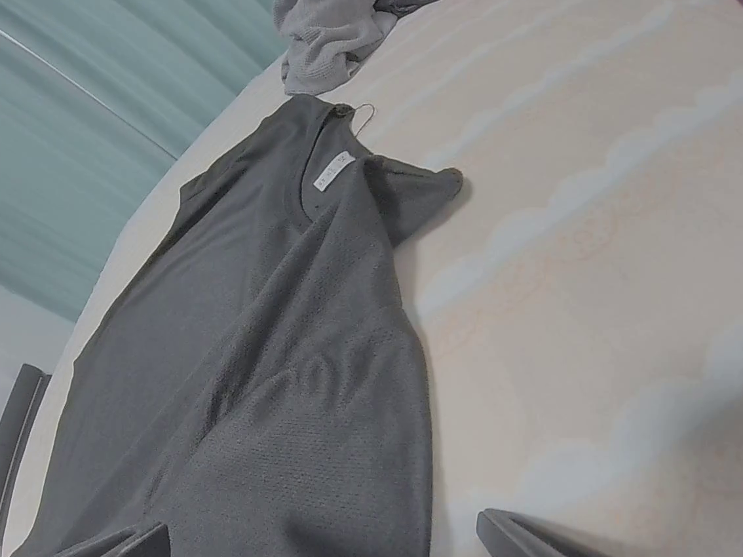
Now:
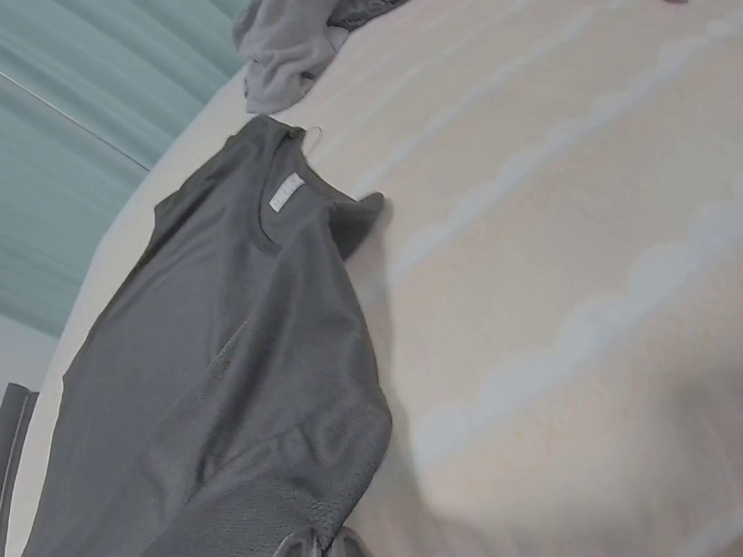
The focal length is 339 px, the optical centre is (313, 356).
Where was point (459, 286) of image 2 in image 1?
[575, 287]
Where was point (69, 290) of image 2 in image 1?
[89, 275]
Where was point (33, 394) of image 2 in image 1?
[46, 377]
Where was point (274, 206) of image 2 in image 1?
[319, 185]
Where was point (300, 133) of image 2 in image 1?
[348, 111]
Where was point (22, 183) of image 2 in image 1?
[47, 165]
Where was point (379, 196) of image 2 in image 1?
[454, 172]
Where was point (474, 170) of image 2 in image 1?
[576, 151]
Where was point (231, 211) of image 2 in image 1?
[266, 191]
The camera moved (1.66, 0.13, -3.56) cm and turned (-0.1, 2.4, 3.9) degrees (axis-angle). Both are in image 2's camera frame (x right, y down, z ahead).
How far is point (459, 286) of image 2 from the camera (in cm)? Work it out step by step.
Same point in image 1: (575, 287)
Lens distortion: too large to triangulate
Depth by eye ~ 12.4 cm
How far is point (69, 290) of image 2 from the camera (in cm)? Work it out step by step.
Same point in image 1: (89, 275)
Lens distortion: too large to triangulate
Depth by eye ~ 213.7 cm
